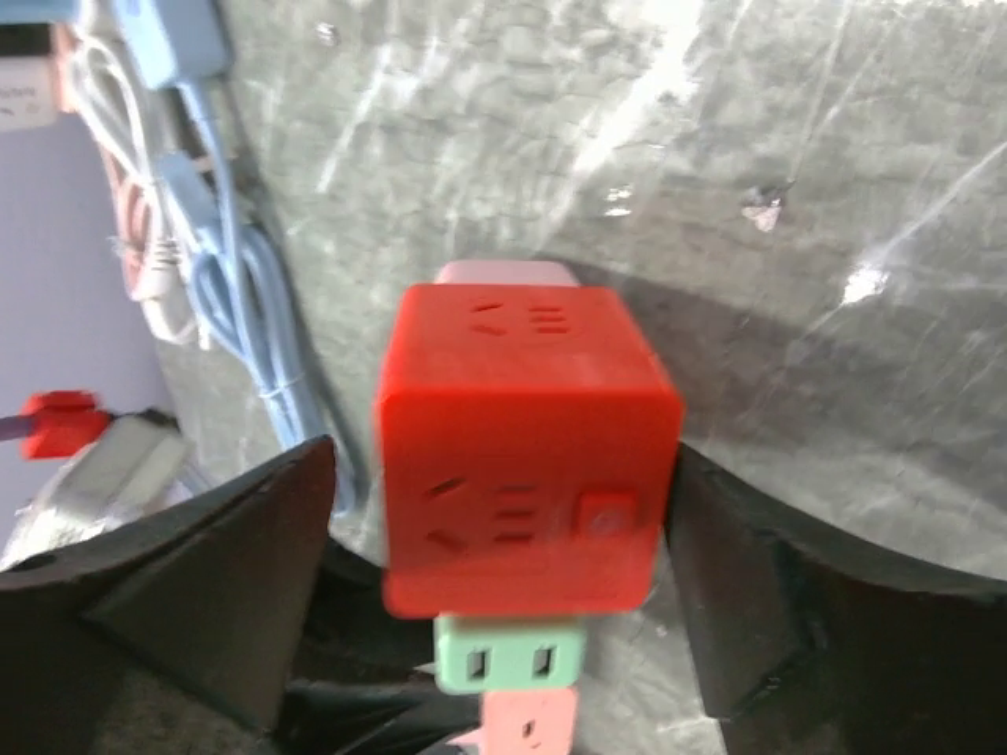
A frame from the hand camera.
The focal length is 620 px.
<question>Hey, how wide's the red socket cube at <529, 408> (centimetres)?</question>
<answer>About 5.7 cm.</answer>
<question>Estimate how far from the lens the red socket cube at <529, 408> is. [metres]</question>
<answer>Around 0.116 m.</answer>
